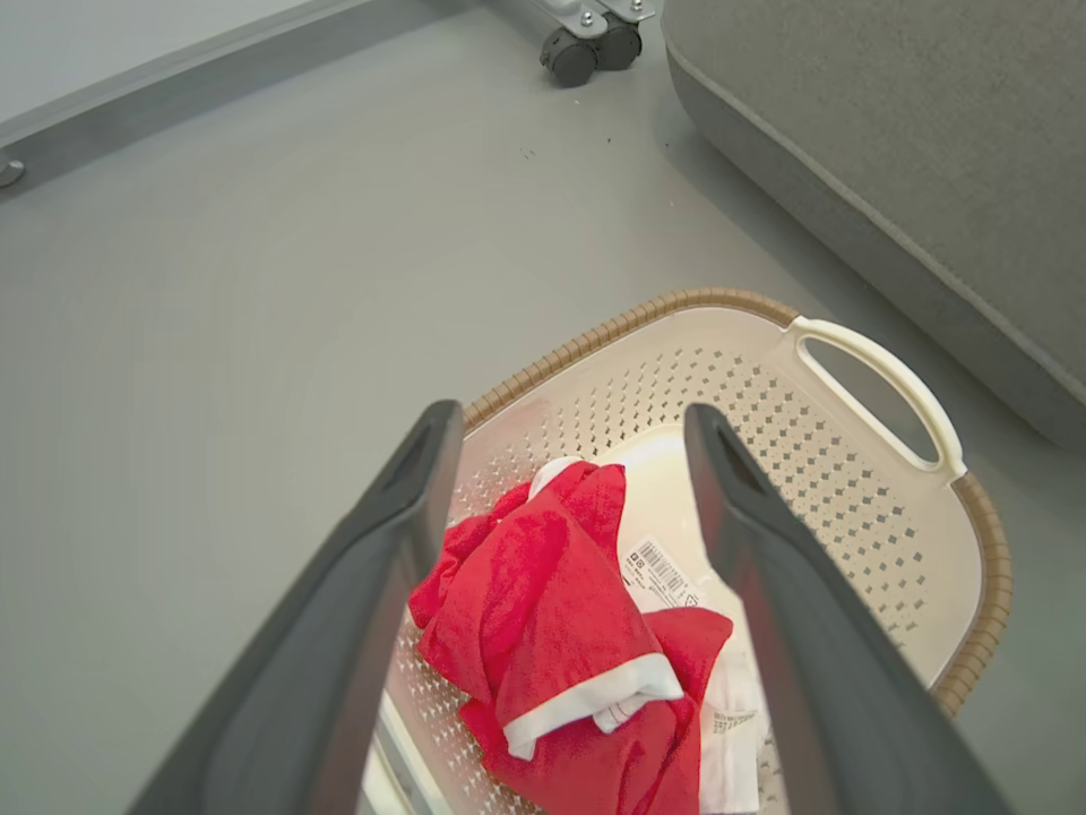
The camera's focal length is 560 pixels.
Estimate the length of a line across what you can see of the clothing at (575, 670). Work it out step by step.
Physical span ≈ 13.5 cm
Edges: (474, 736), (668, 610)
Span in pixels = √((668 - 474)² + (736 - 610)²) = 231 px
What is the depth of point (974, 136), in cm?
32.2
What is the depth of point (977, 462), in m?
0.448
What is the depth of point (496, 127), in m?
0.599
